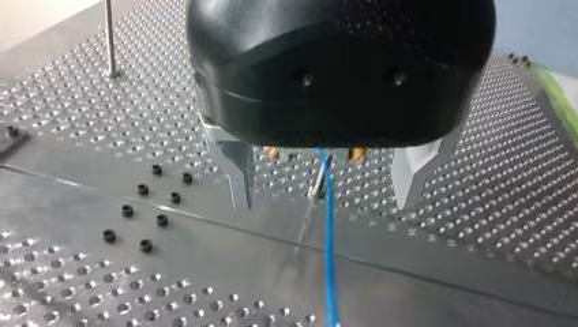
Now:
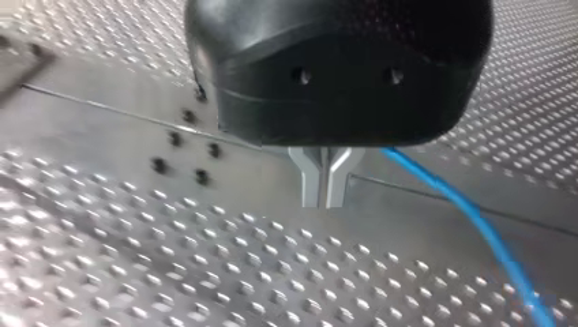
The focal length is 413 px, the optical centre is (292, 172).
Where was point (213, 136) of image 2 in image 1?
[164, 208]
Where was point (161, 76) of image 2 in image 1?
[124, 154]
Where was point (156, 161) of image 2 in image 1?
[107, 233]
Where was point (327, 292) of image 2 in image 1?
out of view
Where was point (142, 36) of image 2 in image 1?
[112, 115]
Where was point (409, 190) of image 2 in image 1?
[339, 255]
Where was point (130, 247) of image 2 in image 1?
[73, 313]
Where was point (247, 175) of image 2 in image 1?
[190, 244]
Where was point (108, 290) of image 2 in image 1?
out of view
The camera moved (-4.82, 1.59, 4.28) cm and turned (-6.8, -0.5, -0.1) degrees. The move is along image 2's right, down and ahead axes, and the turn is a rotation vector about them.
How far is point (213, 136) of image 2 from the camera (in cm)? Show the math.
In image 1: (164, 208)
Lens distortion: small
Corrected for the turn = (164, 208) rotated by (6.8, 0.5, 0.1) degrees = (168, 159)
Disparity in x = 168 - 213 = -45 px
Pixels from centre = 168 - 292 = -124 px
Depth = (focal length · move right - pixels from centre · move ahead) / disparity = (413 · (-4.82) - (-124) · 4.28) / (-45) = (-1990.66 - (-530.72)) / (-45) = -1459.94 / (-45) = 32.4 cm
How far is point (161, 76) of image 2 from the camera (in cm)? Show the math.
In image 1: (124, 154)
Lens distortion: small
Corrected for the turn = (124, 154) rotated by (6.8, 0.5, 0.1) degrees = (126, 104)
Disparity in x = 126 - 161 = -35 px
Pixels from centre = 126 - 292 = -166 px
Depth = (focal length · move right - pixels from centre · move ahead) / disparity = (413 · (-4.82) - (-166) · 4.28) / (-35) = (-1990.66 - (-710.48)) / (-35) = -1280.18 / (-35) = 36.6 cm
